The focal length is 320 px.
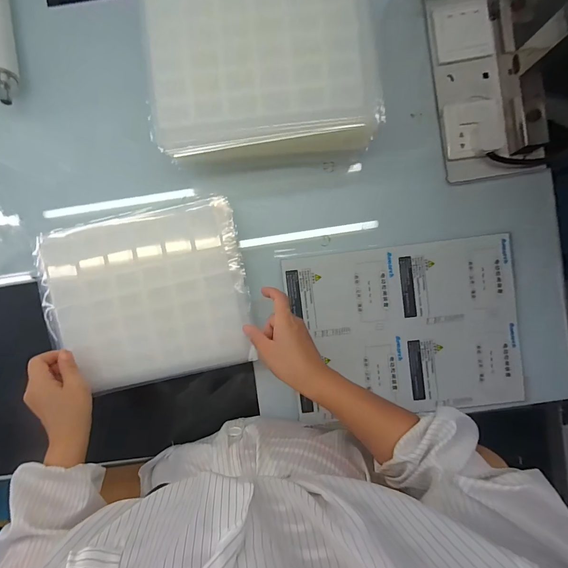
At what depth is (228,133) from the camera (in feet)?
1.33

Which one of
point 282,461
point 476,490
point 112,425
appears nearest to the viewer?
point 476,490

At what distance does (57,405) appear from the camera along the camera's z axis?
0.38m

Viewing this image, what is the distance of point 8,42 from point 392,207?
66.5 cm

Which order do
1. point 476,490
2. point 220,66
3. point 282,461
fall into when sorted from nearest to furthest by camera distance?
point 476,490
point 282,461
point 220,66

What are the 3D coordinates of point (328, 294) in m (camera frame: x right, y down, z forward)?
(0.070, 0.019, 0.520)

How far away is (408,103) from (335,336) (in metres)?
0.40

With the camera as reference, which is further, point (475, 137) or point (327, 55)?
point (475, 137)

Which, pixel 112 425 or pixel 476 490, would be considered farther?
pixel 112 425

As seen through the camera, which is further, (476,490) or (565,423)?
(565,423)

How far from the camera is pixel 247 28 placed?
1.349ft

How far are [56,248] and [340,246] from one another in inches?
16.68

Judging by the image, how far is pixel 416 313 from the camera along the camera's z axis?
0.53 meters

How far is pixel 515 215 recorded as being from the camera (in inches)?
21.13

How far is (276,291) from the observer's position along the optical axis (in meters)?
0.44

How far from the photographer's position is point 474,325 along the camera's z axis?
53.3 centimetres

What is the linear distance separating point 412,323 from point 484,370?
5.45 inches

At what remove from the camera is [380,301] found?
0.52 m

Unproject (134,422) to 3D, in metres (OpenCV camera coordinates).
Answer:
(-0.268, 0.250, 0.543)

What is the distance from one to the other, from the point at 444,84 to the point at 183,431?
75.2 centimetres

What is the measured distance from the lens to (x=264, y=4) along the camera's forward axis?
1.357ft

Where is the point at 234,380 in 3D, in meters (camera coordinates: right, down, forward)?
(-0.103, 0.199, 0.633)

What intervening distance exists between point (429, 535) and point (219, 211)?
1.386 ft
